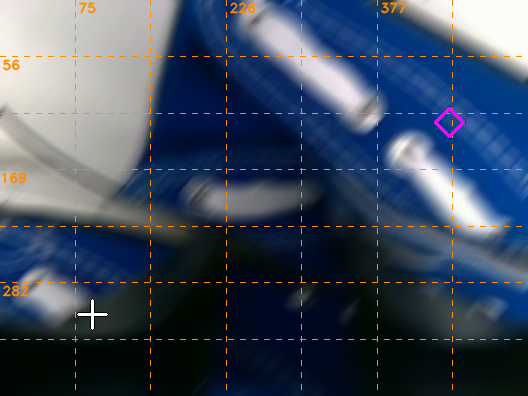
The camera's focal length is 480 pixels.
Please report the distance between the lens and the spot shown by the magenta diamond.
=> Depth: 10.6 centimeters.
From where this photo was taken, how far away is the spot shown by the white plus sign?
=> About 8.1 centimeters.
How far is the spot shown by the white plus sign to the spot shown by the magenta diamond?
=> Somewhere around 8.2 centimeters.
